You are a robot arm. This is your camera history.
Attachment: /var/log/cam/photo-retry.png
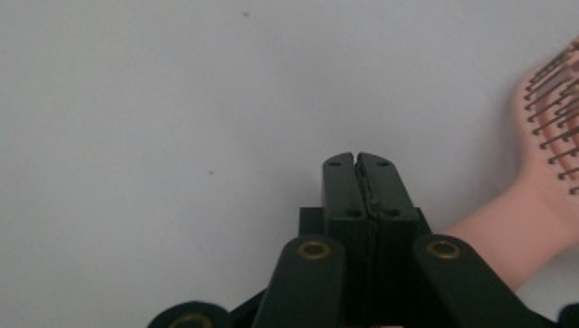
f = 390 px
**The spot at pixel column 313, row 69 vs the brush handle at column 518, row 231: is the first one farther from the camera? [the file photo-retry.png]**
Yes

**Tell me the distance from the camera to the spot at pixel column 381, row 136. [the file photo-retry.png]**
12.6 cm

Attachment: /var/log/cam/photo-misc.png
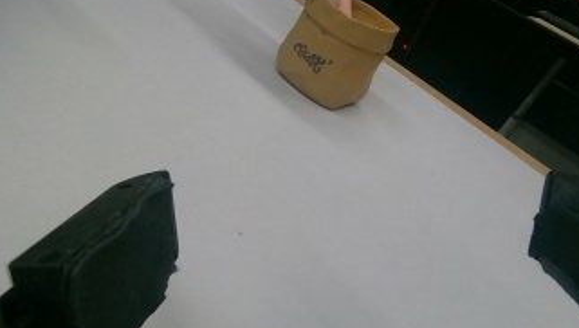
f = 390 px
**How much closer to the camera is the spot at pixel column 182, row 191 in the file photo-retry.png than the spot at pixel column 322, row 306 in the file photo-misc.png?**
5.8 cm

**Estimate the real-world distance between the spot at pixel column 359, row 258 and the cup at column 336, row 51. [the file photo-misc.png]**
16.7 cm

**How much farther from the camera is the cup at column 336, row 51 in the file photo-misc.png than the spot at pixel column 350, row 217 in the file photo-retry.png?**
22.7 cm

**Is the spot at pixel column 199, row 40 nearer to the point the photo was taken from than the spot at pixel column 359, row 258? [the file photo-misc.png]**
No

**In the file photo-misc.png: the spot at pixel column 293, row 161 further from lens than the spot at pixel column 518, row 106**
No

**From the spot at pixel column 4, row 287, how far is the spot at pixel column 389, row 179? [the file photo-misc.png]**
22.1 cm

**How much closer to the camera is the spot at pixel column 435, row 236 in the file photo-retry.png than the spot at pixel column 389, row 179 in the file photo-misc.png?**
20.9 cm

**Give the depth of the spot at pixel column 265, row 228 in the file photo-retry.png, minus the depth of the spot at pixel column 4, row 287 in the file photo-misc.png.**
-2.5 cm

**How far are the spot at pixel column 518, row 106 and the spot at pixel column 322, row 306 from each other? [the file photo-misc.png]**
168.4 cm

